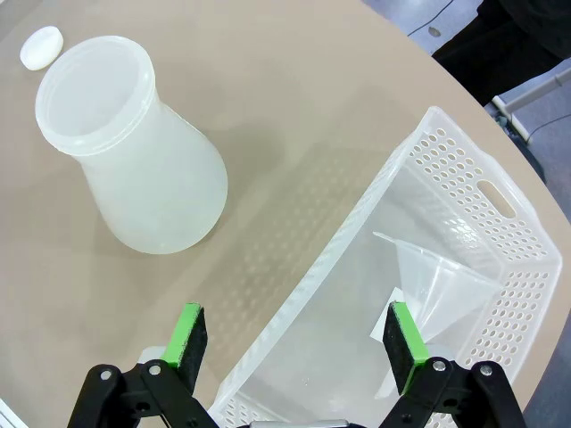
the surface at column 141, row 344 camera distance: 234 mm
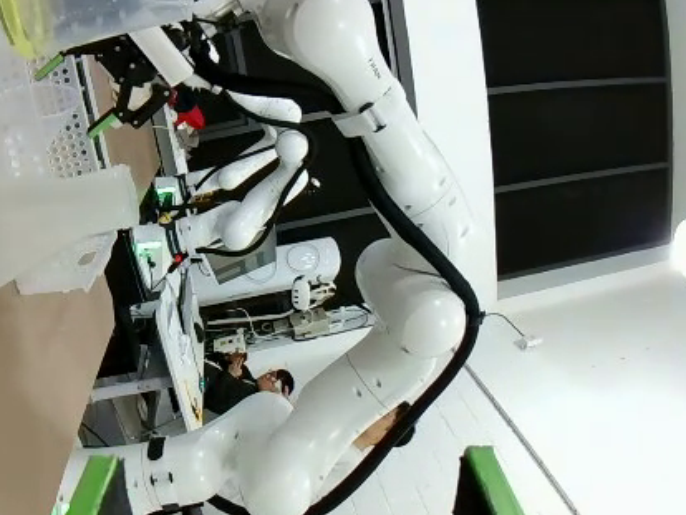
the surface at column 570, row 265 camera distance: 5727 mm
